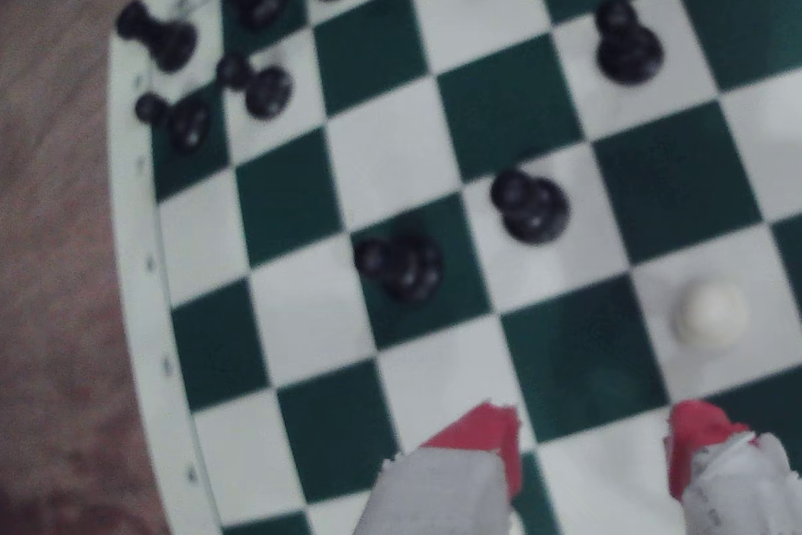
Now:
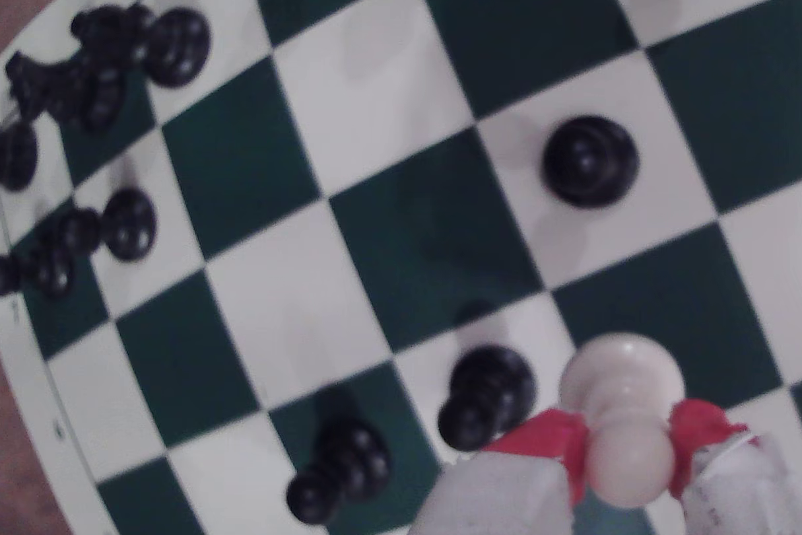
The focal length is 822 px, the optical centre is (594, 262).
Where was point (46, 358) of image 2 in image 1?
[158, 201]
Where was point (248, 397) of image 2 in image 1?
[337, 223]
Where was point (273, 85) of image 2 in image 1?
[408, 2]
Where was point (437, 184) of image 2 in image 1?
[518, 68]
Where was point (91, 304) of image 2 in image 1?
[215, 157]
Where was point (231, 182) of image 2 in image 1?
[362, 65]
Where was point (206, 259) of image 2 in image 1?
[328, 118]
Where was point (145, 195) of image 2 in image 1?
[288, 74]
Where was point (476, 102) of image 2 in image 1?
[554, 17]
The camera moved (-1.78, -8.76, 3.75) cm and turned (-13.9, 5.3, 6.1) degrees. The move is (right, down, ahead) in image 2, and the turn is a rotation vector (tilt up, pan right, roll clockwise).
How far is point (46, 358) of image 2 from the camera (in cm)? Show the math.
Match in image 1: (158, 201)
Lens distortion: too large to triangulate
Depth: about 18.2 cm
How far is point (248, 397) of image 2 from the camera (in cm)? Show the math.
Match in image 1: (337, 223)
Lens distortion: too large to triangulate
Depth: about 17.5 cm
